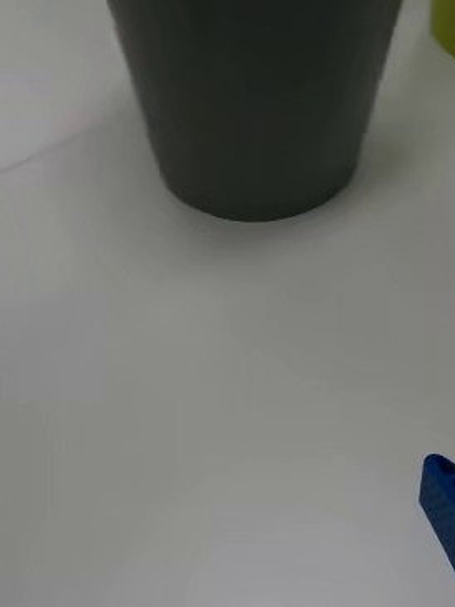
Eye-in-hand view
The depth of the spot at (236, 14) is 0.318 m.
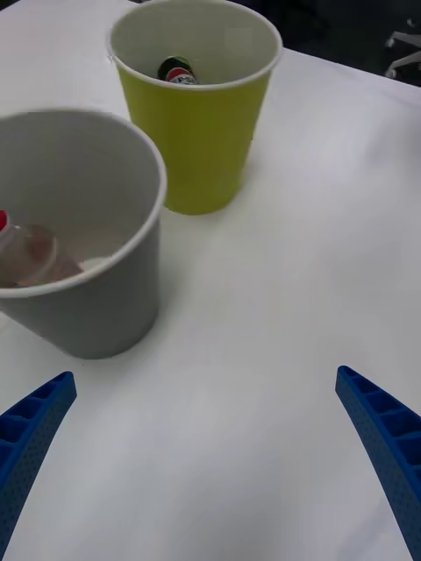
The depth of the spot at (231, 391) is 0.425 m.
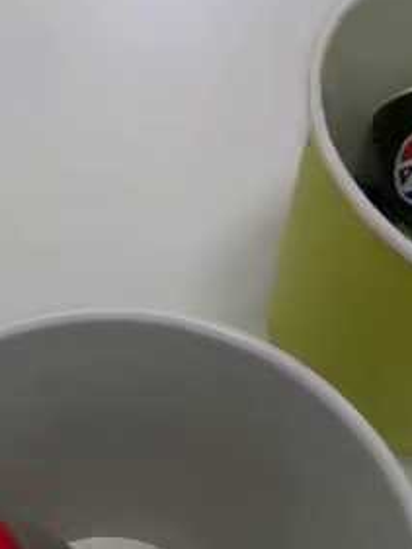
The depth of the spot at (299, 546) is 0.314 m.
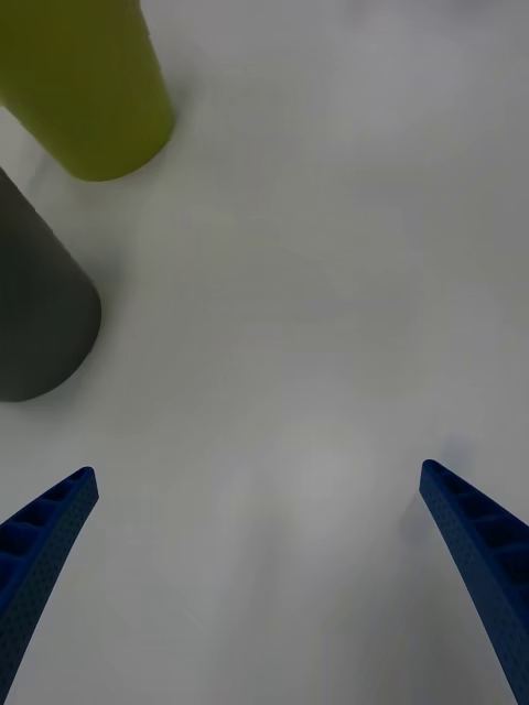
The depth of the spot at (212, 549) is 0.331 m.
